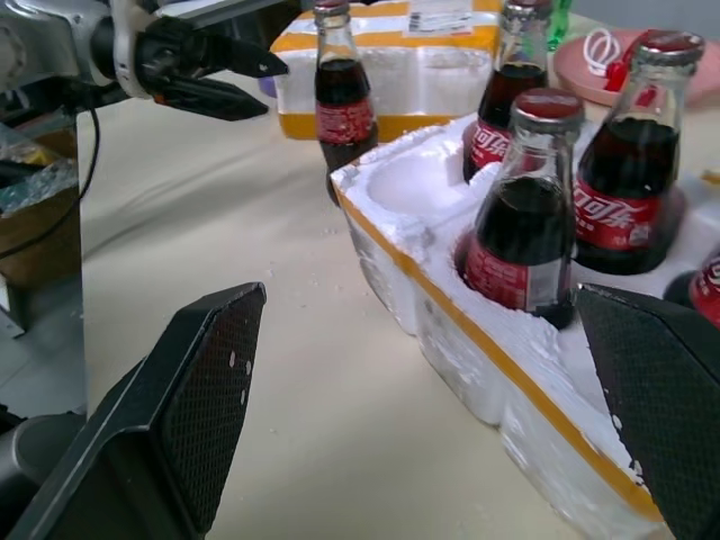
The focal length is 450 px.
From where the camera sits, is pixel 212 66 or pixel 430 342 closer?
pixel 430 342

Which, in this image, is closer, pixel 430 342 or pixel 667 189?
pixel 667 189

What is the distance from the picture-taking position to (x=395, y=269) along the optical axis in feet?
0.901

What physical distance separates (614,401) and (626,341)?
13 mm

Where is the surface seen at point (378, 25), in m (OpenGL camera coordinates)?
(0.026, 0.273, -0.489)

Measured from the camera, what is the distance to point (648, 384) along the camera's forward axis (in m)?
0.075

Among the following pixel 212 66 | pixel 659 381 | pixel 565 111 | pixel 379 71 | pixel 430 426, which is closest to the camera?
pixel 659 381

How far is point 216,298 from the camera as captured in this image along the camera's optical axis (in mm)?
81

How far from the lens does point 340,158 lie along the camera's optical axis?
0.392 meters

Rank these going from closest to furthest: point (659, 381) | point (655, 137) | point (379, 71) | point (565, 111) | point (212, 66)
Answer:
point (659, 381) < point (565, 111) < point (655, 137) < point (212, 66) < point (379, 71)

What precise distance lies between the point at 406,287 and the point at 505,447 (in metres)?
0.110

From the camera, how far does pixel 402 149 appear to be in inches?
12.59

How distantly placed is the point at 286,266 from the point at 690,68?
0.984 ft

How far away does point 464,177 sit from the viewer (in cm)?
33.2

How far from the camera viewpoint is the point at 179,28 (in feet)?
1.090

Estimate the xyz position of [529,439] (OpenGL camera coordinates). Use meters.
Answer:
(0.087, -0.085, -0.221)

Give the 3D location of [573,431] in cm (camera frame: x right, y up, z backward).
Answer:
(8.7, -6.5, -17.5)

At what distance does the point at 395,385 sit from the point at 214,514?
0.773 ft

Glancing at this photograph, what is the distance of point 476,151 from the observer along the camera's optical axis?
0.315 metres

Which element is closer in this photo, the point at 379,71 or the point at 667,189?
the point at 667,189

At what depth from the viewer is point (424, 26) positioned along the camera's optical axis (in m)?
0.475

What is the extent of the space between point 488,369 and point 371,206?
0.120 metres

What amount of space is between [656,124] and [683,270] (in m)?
0.090
